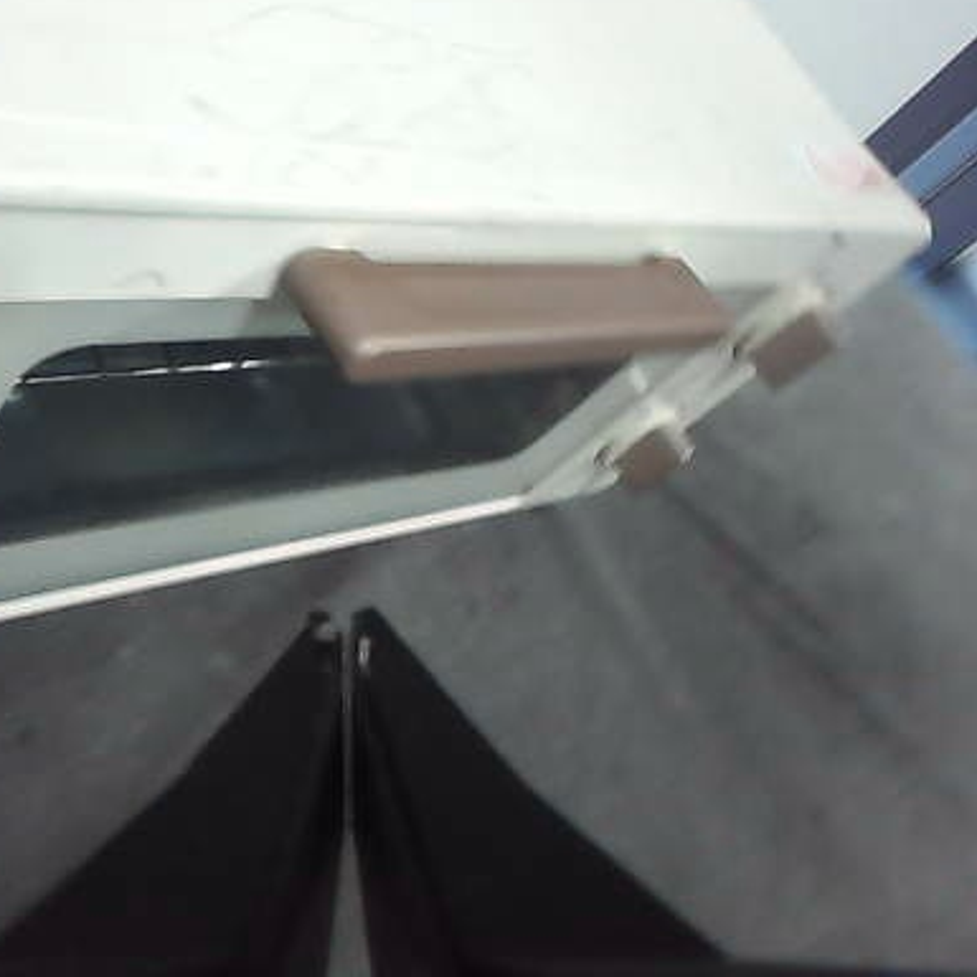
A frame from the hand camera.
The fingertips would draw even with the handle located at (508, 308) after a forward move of 13 cm.
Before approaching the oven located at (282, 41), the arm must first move 1 cm to the left and 5 cm up.
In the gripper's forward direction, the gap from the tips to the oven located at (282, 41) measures 14 cm.
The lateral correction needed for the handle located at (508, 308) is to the right.
